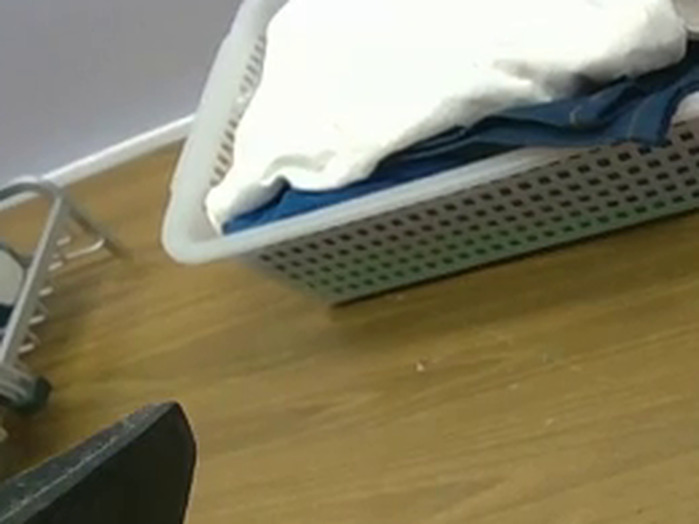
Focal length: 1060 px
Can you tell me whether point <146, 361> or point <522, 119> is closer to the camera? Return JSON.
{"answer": "point <522, 119>"}
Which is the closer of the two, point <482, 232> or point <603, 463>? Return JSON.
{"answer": "point <603, 463>"}
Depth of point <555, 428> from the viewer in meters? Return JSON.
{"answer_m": 0.513}
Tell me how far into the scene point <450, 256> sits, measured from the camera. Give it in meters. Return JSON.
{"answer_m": 0.595}
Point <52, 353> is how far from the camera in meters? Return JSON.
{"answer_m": 0.794}
